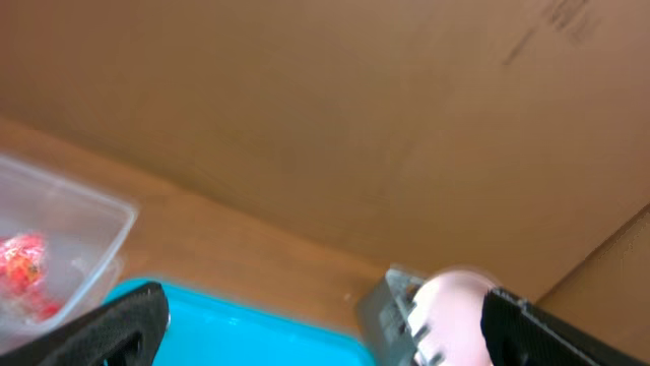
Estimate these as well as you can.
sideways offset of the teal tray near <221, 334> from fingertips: Left by 144 millimetres.
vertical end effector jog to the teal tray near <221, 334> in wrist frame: Down by 314 millimetres.
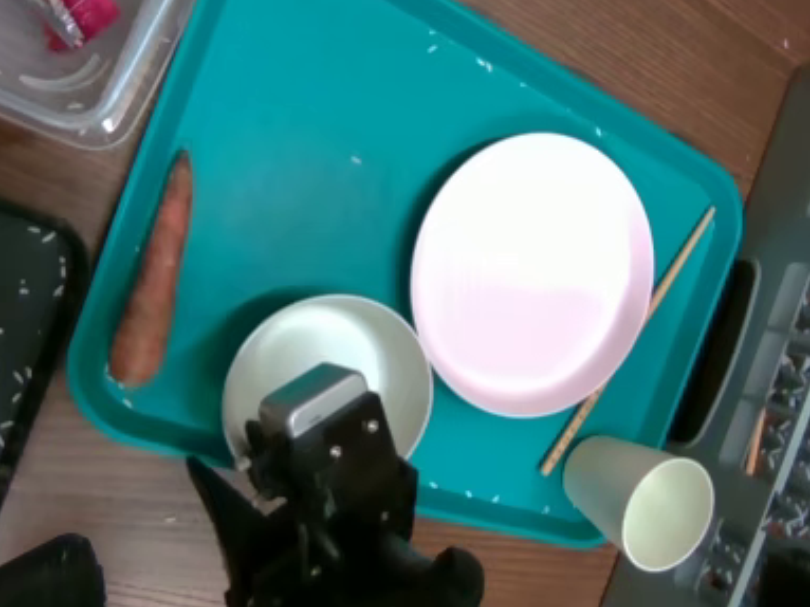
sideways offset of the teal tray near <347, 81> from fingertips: Left by 49 millimetres.
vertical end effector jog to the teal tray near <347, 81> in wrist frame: Up by 27 millimetres.
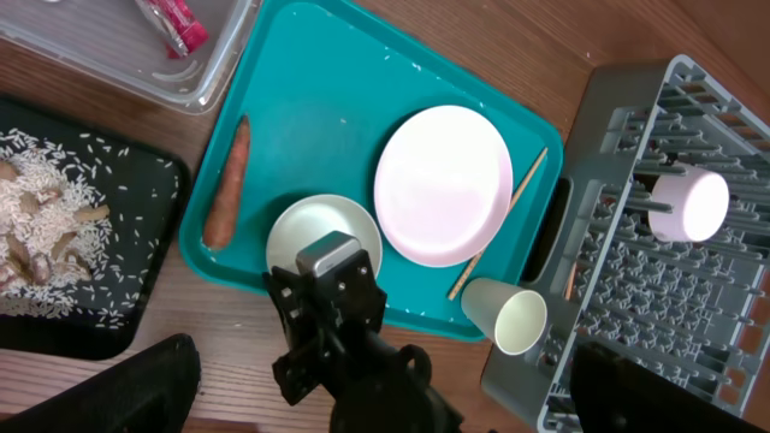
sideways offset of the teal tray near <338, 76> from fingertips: Left by 49 millimetres.
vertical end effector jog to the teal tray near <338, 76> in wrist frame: Up by 27 millimetres.
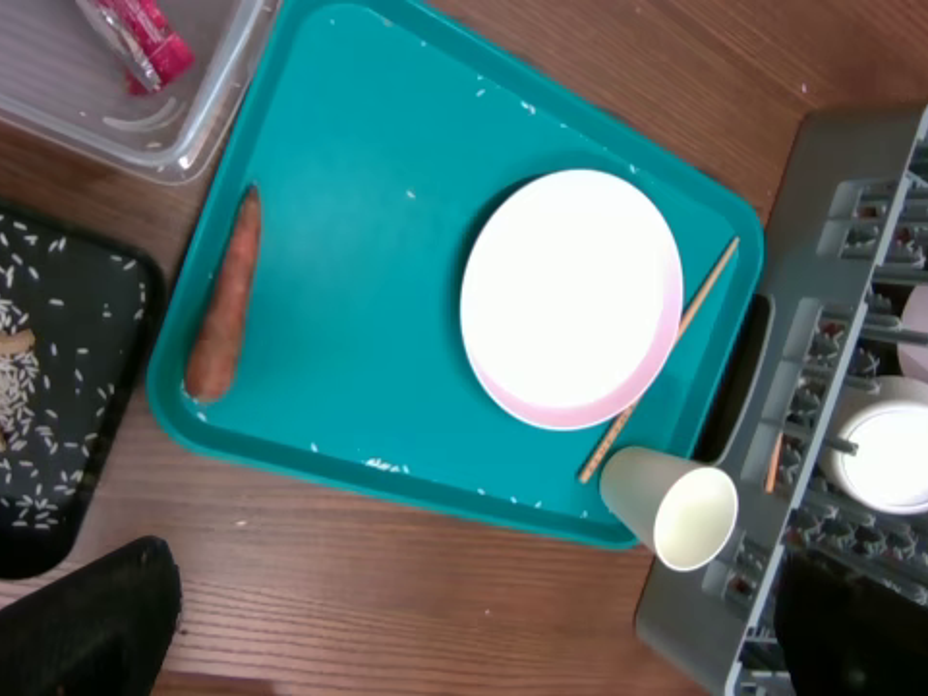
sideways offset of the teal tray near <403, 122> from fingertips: Left by 49 millimetres.
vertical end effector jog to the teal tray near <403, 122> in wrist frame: Up by 27 millimetres.
